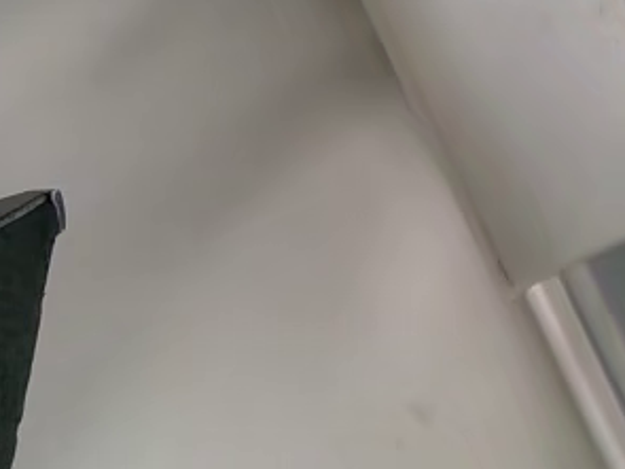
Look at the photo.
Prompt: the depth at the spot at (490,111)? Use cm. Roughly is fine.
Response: 9

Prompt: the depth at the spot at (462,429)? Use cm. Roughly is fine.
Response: 23

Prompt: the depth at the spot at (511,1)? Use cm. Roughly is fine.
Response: 8

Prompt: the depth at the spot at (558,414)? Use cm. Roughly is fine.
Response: 23

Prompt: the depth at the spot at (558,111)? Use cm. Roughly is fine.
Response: 8

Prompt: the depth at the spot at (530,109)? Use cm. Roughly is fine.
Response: 8

